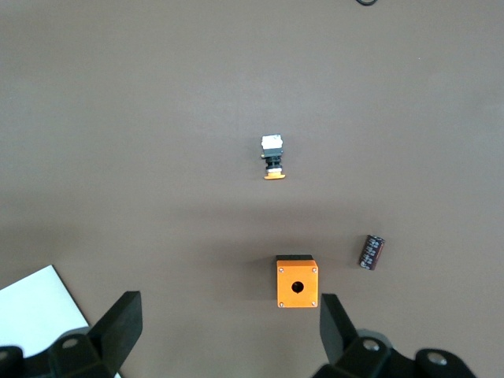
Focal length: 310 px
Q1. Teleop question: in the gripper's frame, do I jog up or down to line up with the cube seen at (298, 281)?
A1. down

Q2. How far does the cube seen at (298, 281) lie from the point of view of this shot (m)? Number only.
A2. 0.54

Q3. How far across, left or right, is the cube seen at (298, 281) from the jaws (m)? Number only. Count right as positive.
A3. 0.09

